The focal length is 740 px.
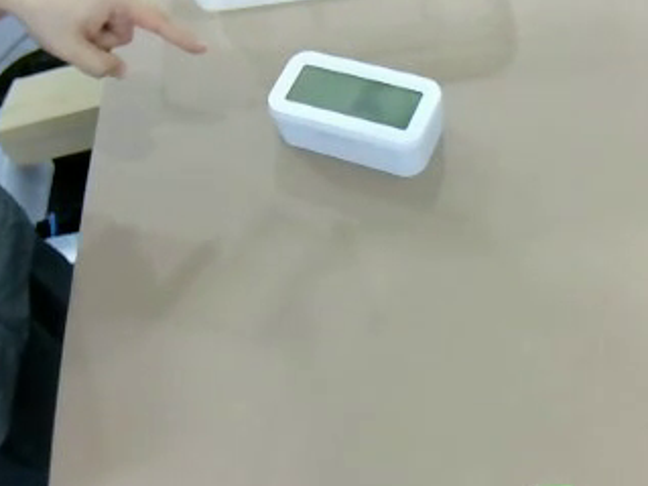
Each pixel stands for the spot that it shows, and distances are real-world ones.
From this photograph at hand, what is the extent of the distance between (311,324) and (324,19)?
12.59 inches

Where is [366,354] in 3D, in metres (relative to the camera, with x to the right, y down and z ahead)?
(0.031, 0.081, 0.534)

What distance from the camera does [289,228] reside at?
59.8 cm

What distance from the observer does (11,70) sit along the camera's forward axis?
2.123m

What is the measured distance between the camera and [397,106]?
580 mm

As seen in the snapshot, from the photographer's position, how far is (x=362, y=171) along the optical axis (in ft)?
2.008

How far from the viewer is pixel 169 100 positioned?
690 mm

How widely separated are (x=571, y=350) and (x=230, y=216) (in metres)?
0.295

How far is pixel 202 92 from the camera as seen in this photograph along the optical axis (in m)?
0.688

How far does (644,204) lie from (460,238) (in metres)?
0.154

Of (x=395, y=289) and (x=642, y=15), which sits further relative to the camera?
(x=642, y=15)

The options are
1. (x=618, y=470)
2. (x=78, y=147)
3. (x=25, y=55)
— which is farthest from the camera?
(x=25, y=55)

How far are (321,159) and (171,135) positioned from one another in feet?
0.485

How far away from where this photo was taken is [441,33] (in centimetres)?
67.2

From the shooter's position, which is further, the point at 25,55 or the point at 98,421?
the point at 25,55

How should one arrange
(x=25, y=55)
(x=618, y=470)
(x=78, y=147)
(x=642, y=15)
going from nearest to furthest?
(x=618, y=470), (x=642, y=15), (x=78, y=147), (x=25, y=55)

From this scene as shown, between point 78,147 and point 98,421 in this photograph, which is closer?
point 98,421

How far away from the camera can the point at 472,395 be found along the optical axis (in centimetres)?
50.5

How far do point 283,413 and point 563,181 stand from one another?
28.7cm

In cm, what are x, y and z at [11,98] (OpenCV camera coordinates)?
(-78.2, -37.6, 172.6)

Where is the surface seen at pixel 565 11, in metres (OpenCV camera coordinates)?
(0.231, -0.226, 0.663)

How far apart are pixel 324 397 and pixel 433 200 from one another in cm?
18.1

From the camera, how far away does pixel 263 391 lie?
535 millimetres
